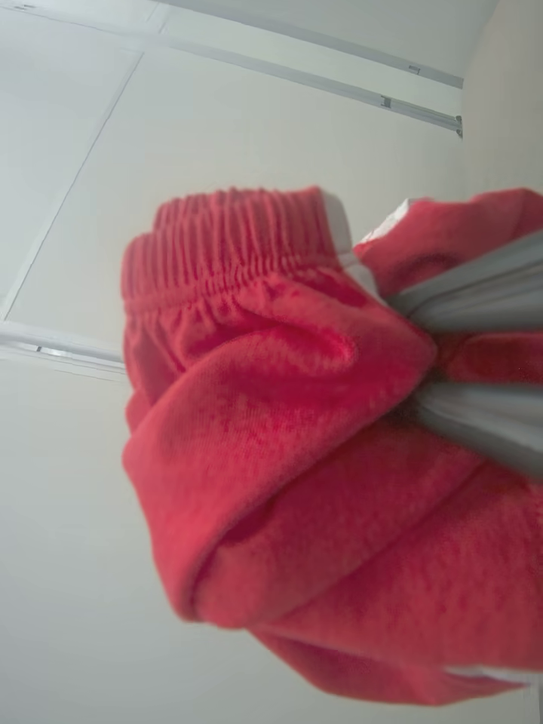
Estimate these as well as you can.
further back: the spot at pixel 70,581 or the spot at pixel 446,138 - the spot at pixel 446,138
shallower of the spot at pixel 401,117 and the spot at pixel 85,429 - the spot at pixel 85,429
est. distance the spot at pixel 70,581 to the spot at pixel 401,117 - 148 cm
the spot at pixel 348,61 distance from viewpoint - 102 cm
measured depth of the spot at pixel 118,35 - 107 cm
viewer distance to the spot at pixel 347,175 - 104 cm
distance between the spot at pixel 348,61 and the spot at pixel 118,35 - 69 cm
